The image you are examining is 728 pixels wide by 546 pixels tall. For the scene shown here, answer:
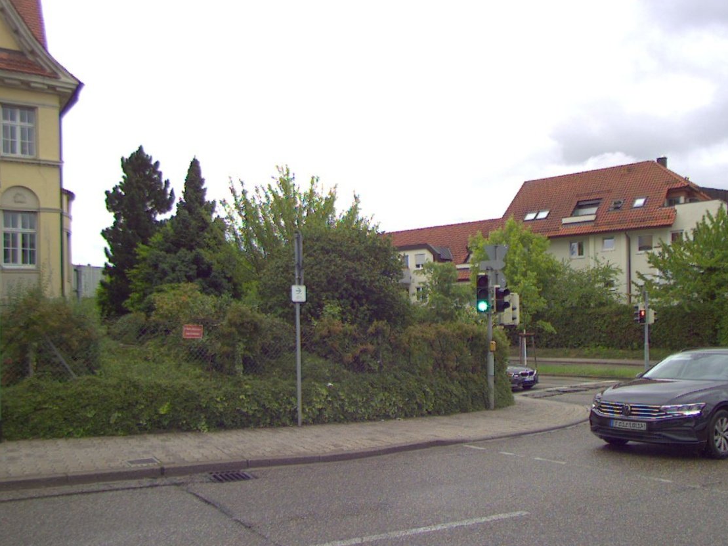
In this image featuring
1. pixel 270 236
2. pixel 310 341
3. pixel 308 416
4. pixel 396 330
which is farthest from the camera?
pixel 270 236

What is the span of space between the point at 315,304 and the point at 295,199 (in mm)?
4680

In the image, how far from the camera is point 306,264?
1286 cm

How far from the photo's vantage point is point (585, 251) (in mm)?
48951

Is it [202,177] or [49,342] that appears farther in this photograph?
[202,177]

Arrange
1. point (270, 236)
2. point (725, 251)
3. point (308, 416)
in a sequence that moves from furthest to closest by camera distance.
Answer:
point (725, 251), point (270, 236), point (308, 416)

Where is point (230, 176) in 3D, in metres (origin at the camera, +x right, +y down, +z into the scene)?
(-3.53, -2.43, 17.17)

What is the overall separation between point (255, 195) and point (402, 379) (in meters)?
6.62

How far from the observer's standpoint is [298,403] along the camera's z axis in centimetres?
1041

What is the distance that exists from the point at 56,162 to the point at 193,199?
5.18 meters

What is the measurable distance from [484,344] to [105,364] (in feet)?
26.4

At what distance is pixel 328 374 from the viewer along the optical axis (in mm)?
11387

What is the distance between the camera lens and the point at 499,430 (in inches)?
422

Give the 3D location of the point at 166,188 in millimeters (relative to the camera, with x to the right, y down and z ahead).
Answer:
(-7148, -2913, 23621)

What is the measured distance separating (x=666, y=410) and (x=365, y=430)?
430 cm

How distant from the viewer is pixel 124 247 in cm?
2204

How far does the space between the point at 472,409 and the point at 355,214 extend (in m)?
6.17

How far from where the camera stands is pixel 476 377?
46.2 feet

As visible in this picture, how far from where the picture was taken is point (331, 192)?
56.9ft

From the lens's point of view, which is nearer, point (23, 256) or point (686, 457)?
point (686, 457)

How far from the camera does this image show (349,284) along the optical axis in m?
12.9

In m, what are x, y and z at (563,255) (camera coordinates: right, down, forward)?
(15.44, -1.23, 50.32)

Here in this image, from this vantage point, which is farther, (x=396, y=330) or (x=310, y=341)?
(x=310, y=341)
